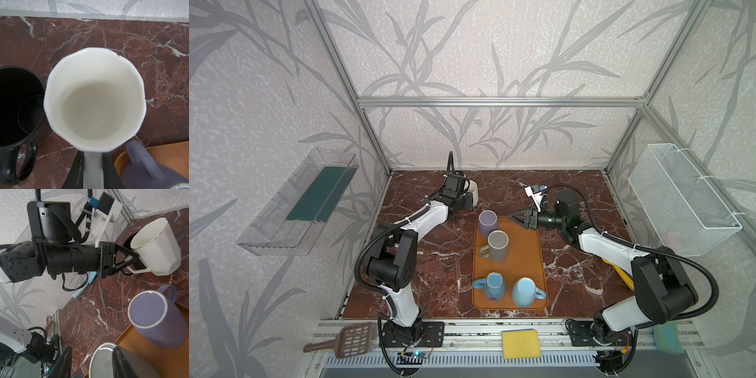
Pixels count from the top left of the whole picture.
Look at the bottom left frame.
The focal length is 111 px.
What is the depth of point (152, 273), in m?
0.349
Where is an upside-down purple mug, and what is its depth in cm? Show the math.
Pixel: (157, 318)
Edge pixels: (135, 327), (180, 312)
Size in the image = sqrt((180 - 135)^2 + (327 - 312)^2) = 47 px
True size ≈ 8.4 cm
Distance = focal length * true size / size in the image = 111 * 8.4 / 47 = 19.8 cm
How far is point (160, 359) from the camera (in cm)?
22.3
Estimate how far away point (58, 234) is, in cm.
19.9
